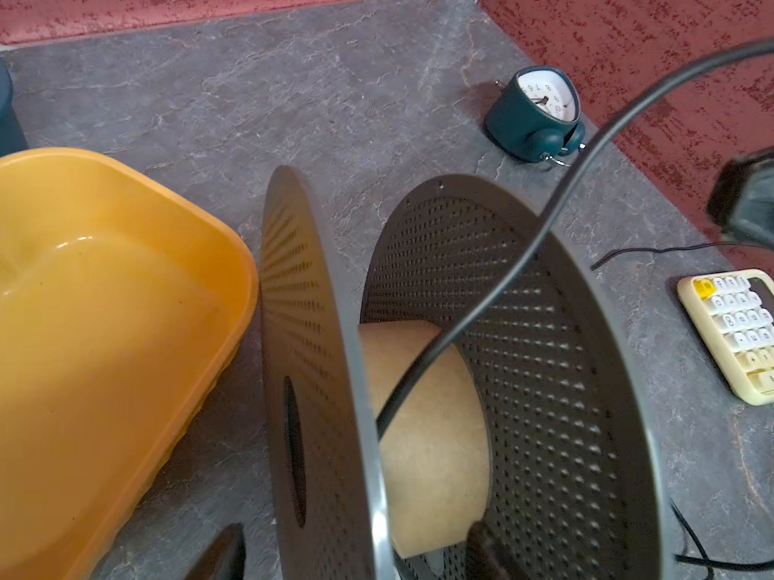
1. In the frame, is the green alarm clock left or right of the gripper jaws?
Right.
2. Which side of the green alarm clock is the yellow tray at x=18, y=342 on in the image, left or right?
Left.
3. To get to the green alarm clock, what vertical direction in the photo does the yellow tray at x=18, y=342 need to move in?
Up.
4. To be at the green alarm clock, must the yellow tray at x=18, y=342 go farther from the camera or closer to it?
Farther.
